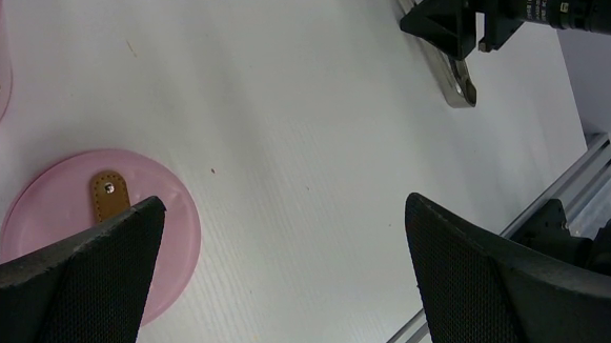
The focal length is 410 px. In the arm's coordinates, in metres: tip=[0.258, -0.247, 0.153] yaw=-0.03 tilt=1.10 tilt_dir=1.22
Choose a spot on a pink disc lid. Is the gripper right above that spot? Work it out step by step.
Pink disc lid: pixel (53, 210)
Going straight down, the gripper lands at: (177, 206)
Offset right in the picture: about -0.068 m
Offset up in the picture: about -0.003 m
Picture right, in the arm's axes = (cos(yaw), sin(yaw)) = (cos(-0.03), sin(-0.03)) = (1.000, -0.030)
Picture up, in the arm's axes = (-sin(yaw), cos(yaw)) = (0.030, 1.000)
Move = offset right * picture right + offset up * picture up = -0.068 * (1.000, -0.030) + (-0.003) * (0.030, 1.000) = (-0.068, -0.001) m
New position = tip + move = (0.258, -0.247) + (-0.068, -0.001) = (0.190, -0.248) m
Distance to move = sqrt((-0.068)^2 + (-0.001)^2) = 0.068 m
Lined up (within 0.02 m)? 0.068 >= 0.02, so no
